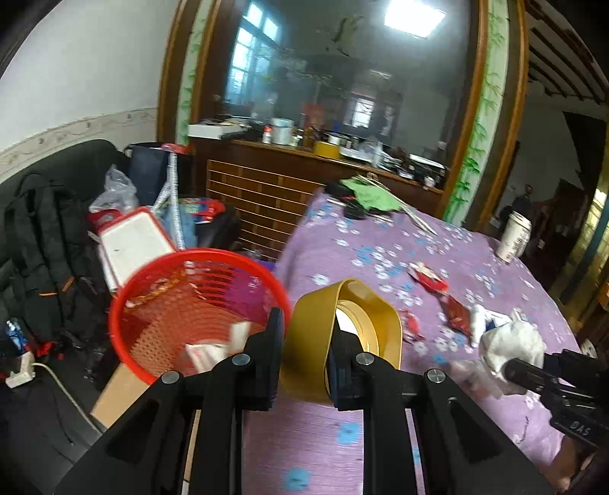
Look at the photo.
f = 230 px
Is the distance from the camera to the surface at 222,72 greater than the distance to the surface at 185,322? Reply YES or NO.
YES
Is the distance from the camera to the surface at 303,150 greater than the distance to the surface at 115,360? Reply YES or NO.
YES
Is the distance from the camera to the surface at 436,247 greater than the distance to the surface at 259,83? Reply YES or NO.
NO
Find the distance between the surface at 485,277 and the camera. Measure in metres.
0.494
If you stretched a string from the surface at 485,277 straight to the surface at 115,360, how long would it be (metres)?
1.008
Next, the distance between the surface at 436,247 and the surface at 222,72. Measure in metres.
1.257
